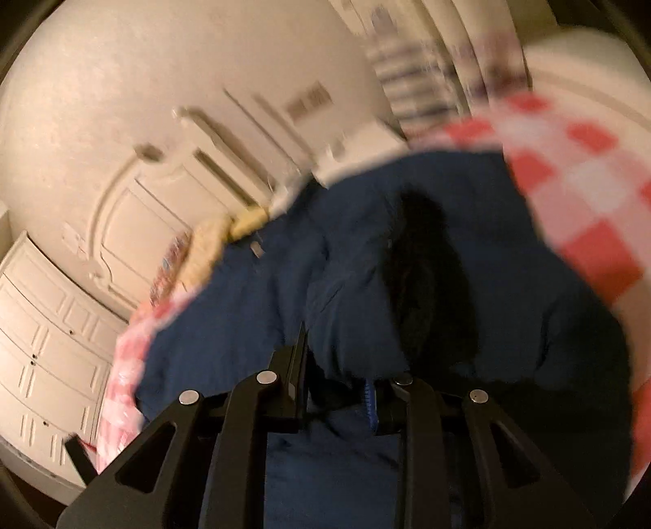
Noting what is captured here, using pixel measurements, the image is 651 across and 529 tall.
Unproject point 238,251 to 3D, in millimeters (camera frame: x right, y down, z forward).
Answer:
(-132, -25, 360)

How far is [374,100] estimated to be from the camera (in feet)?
2.641

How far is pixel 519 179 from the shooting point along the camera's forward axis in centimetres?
16.4

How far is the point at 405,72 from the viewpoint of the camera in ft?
1.577

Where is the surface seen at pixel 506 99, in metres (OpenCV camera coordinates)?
(0.251, -0.236, 0.225)

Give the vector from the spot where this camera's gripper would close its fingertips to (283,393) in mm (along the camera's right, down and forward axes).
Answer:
(-15, 5, -55)

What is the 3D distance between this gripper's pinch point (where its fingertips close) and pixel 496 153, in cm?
21.5

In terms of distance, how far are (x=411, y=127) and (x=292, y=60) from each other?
1.702 feet

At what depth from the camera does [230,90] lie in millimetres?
734

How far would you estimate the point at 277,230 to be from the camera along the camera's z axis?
1.024 ft

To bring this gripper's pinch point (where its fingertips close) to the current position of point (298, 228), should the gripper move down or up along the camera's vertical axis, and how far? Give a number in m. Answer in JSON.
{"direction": "up", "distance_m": 0.081}

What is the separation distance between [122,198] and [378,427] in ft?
4.701

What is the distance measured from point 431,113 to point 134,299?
210.7cm

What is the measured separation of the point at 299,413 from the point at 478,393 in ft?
0.187

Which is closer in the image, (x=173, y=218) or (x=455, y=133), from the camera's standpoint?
(x=455, y=133)

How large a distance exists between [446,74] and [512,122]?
0.275m

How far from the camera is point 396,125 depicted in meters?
0.833

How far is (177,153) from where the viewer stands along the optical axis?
2.756 feet

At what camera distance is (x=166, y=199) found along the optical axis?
39.08 inches

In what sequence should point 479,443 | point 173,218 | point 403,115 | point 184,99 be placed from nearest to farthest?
point 479,443 < point 403,115 < point 184,99 < point 173,218

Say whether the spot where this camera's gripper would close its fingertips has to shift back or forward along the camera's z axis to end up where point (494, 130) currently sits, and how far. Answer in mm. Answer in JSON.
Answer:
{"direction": "forward", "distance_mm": 85}

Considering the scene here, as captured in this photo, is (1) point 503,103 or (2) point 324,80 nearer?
(1) point 503,103

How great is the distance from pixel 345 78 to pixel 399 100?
333 millimetres

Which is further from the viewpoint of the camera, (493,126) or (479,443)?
(493,126)

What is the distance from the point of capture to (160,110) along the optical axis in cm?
72.5

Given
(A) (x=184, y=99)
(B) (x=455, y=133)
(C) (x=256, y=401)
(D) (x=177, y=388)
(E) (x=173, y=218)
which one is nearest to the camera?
(C) (x=256, y=401)

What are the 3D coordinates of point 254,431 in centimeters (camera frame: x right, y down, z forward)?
(-1.9, 4.4, 5.5)
